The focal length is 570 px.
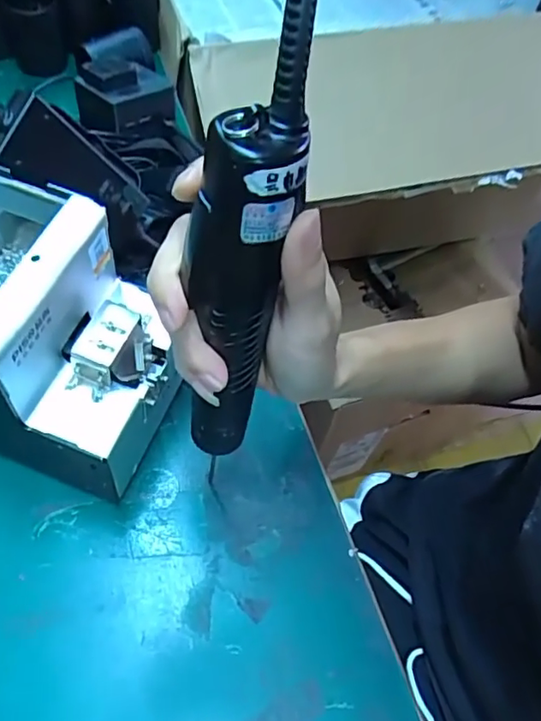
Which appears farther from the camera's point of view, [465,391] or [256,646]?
[465,391]

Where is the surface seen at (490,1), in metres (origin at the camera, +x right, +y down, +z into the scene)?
(0.302, -0.497, 0.870)

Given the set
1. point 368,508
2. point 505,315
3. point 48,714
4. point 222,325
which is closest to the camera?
point 222,325

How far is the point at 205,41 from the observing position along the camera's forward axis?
619 millimetres

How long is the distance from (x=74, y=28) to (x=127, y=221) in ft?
1.064

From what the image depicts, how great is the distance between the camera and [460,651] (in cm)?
45.9

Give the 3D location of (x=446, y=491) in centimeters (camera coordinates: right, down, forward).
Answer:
(16.7, 12.8, 55.5)

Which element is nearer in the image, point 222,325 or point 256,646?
point 222,325

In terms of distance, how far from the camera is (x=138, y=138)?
0.546 metres

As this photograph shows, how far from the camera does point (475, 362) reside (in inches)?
16.40

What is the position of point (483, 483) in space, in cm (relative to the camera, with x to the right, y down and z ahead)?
(19.0, 11.3, 52.5)

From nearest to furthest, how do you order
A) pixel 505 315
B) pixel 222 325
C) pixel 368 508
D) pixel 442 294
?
pixel 222 325, pixel 505 315, pixel 368 508, pixel 442 294

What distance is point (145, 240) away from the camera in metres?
0.475

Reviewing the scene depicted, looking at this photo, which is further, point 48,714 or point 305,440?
point 305,440

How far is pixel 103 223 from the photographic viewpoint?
340 mm

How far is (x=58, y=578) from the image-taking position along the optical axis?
1.162ft

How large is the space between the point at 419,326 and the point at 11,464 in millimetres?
302

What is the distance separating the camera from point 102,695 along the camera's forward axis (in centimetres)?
32.4

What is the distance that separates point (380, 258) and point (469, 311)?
25.34 inches

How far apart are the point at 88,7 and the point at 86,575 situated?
0.594 m

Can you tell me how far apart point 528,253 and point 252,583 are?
0.298 m

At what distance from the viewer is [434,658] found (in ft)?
1.601

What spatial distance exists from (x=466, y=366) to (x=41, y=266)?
0.287m
